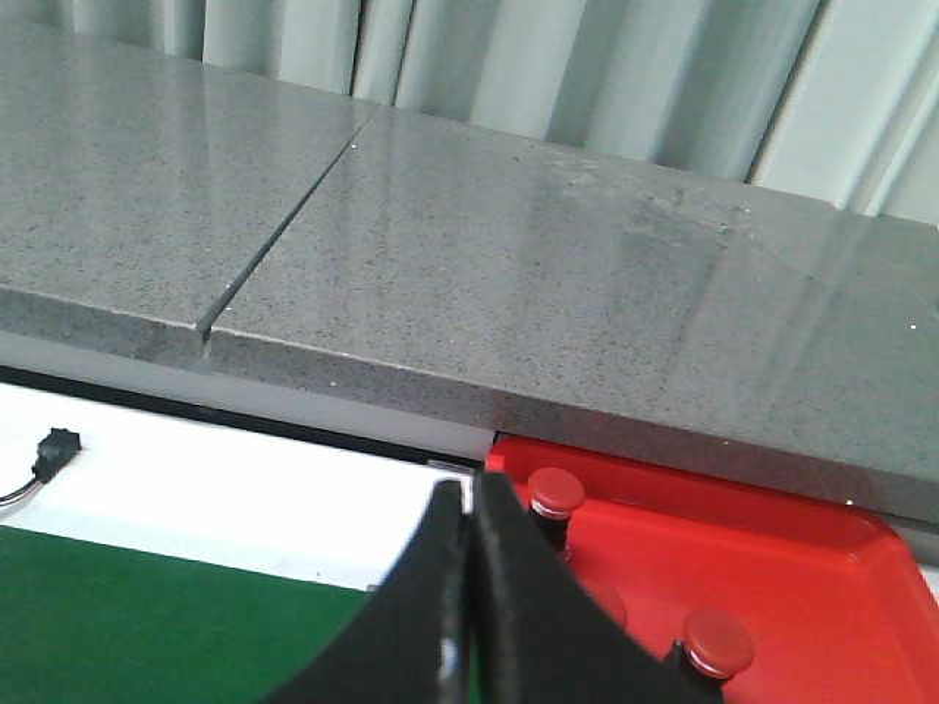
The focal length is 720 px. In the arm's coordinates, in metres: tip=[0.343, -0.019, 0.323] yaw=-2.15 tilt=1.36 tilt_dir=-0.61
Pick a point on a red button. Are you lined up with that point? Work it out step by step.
Red button: at (719, 644)
Where the gripper would land if lowered straight down: below the picture
Offset right in the picture ≈ 0.169 m
Offset up in the picture ≈ 0.160 m
Picture right, in the arm's axes = (cos(yaw), sin(yaw)) = (cos(-2.15), sin(-2.15)) = (-0.547, -0.837)
Picture up, in the arm's axes = (-sin(yaw), cos(yaw)) = (0.837, -0.547)
Move = offset right · picture right + offset up · picture up = 0.169 · (-0.547, -0.837) + 0.160 · (0.837, -0.547) = (0.041, -0.229) m
Goal = tip + move = (0.343, -0.019) + (0.041, -0.229) = (0.384, -0.248) m
Length of the move = √(0.041² + (-0.229)²) = 0.233 m
Lined up (within 0.02 m)? 0.233 ≥ 0.02, so no
